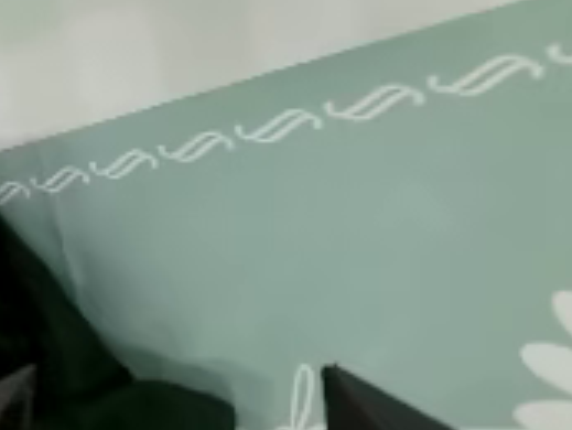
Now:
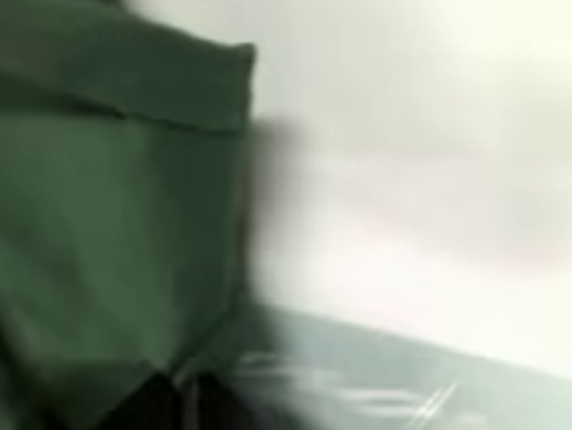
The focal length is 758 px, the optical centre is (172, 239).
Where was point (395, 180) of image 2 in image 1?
[108, 6]
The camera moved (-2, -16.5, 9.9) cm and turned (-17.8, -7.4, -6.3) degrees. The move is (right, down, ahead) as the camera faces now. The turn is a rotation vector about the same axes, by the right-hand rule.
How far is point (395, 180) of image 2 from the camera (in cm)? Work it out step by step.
In image 1: (108, 6)
Lens distortion: small
With the camera's turn undone = (108, 6) rotated by (17.8, 7.4, 6.3) degrees = (249, -290)
Disparity in y = -290 - 180 = -470 px
Pixels from centre = -290 - 239 = -529 px
Depth = (focal length × move down - pixels from centre × move ahead) / disparity = (758 × (-16.5) - (-529) × 9.9) / (-470) = (-12507 - (-5237.1)) / (-470) = -7269.9 / (-470) = 15.5 cm
